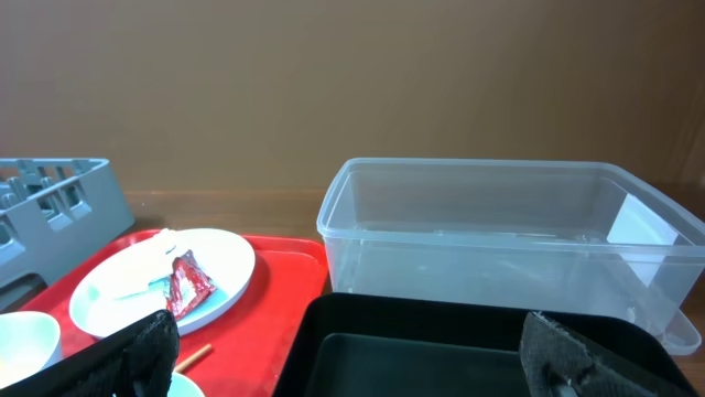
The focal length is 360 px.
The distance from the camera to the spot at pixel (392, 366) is 0.296 metres.
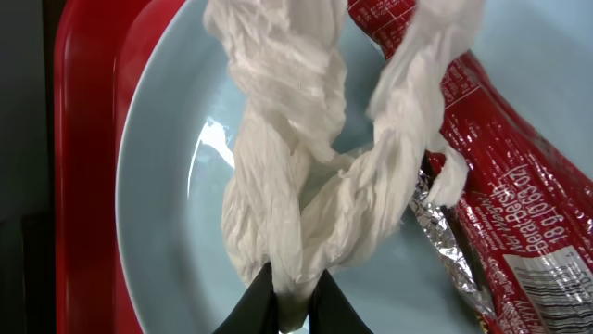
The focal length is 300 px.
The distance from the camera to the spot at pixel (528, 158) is 0.075 metres.
